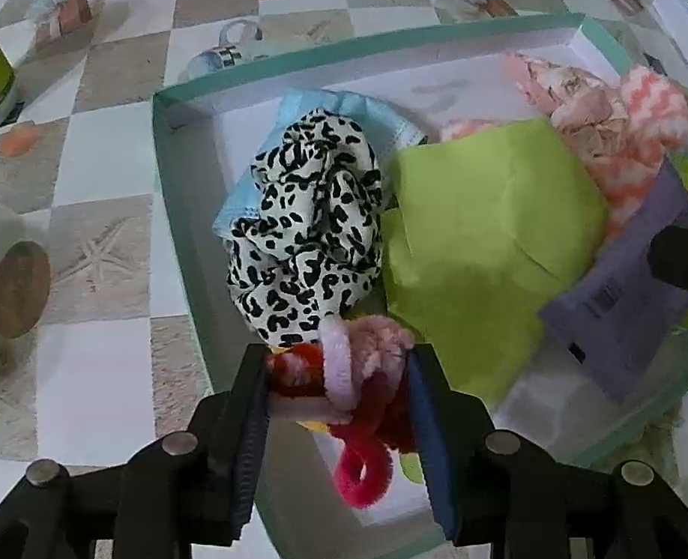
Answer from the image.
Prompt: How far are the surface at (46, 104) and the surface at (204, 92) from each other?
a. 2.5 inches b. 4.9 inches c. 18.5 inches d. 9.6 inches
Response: b.

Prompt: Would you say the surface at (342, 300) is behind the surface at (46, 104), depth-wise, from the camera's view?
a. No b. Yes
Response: a.

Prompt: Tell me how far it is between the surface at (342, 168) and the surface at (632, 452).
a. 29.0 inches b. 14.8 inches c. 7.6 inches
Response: c.

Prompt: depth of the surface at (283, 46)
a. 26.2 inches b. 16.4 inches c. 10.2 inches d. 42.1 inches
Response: c.

